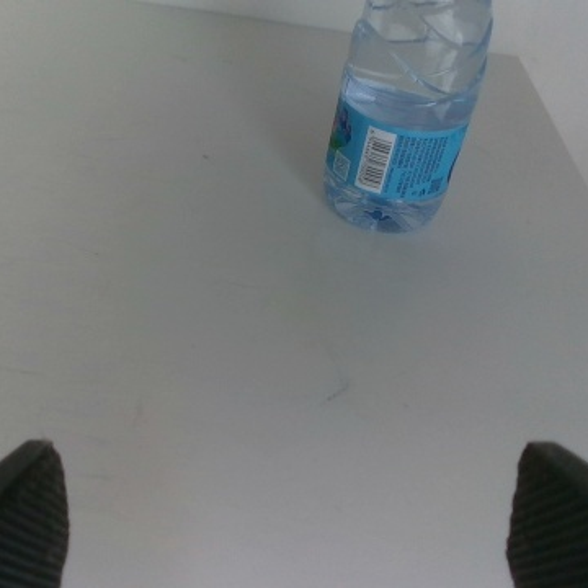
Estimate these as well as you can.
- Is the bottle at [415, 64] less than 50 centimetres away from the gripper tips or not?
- Yes
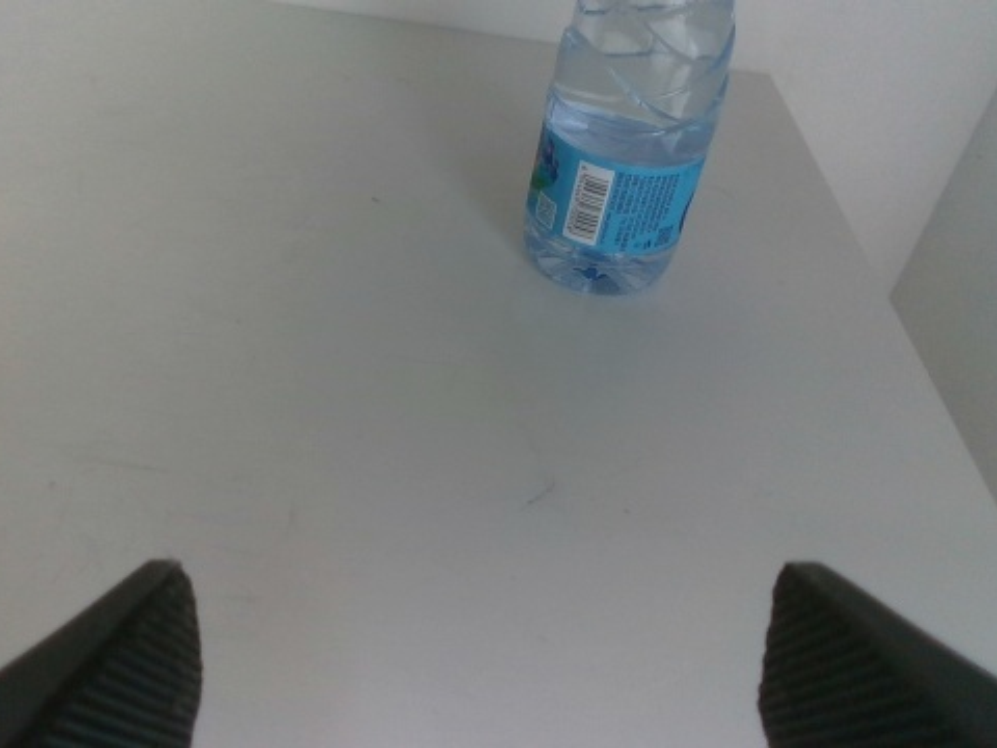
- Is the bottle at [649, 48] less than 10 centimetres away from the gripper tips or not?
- No
